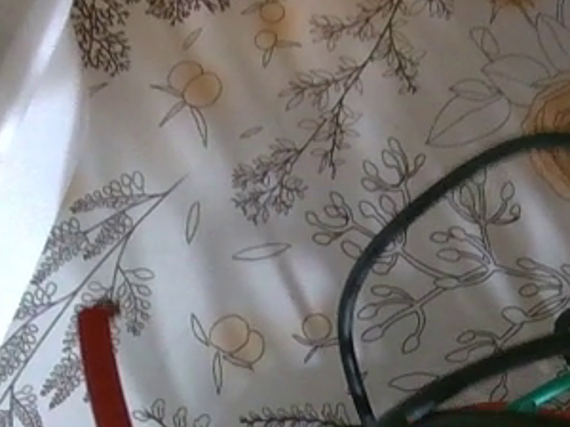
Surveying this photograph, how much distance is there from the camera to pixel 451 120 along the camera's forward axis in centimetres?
19.5

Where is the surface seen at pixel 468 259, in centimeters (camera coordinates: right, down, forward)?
(4.5, 1.1, 18.0)

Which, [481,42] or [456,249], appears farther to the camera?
[481,42]

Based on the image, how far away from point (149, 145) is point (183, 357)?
5.6 centimetres

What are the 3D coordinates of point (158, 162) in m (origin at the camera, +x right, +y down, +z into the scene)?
(-0.032, -0.013, 0.189)

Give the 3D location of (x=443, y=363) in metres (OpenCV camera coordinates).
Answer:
(0.037, 0.035, 0.170)

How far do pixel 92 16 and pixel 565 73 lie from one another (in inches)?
5.07

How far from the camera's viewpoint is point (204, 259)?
0.589ft

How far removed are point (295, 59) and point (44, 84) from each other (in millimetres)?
84

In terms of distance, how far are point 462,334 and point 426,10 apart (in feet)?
0.301

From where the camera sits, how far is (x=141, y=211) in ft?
0.604

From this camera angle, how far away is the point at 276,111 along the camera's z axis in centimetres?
19.6

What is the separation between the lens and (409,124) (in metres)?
0.195

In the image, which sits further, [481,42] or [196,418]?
[481,42]

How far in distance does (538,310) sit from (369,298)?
0.041 m

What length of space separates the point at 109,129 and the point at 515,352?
11.4 cm

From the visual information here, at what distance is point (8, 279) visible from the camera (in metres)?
0.152

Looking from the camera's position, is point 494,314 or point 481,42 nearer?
point 494,314

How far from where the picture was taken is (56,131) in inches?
6.03

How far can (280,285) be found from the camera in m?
0.177

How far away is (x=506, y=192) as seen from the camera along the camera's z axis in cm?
18.7
